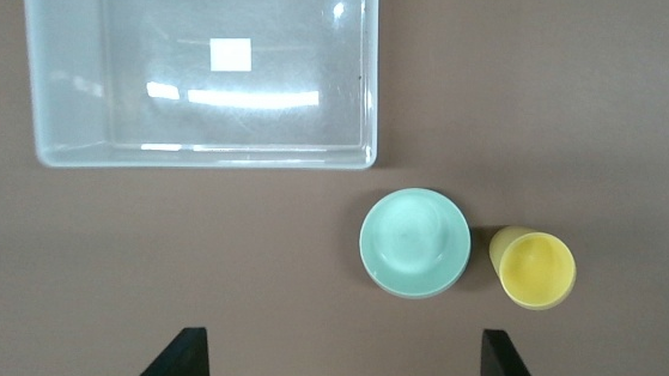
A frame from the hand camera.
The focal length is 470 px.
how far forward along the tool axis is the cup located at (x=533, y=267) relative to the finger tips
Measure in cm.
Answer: 34.1 cm
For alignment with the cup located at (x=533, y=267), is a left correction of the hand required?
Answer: No
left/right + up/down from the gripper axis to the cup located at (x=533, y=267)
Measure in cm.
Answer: Right by 18.5 cm / down by 6.3 cm
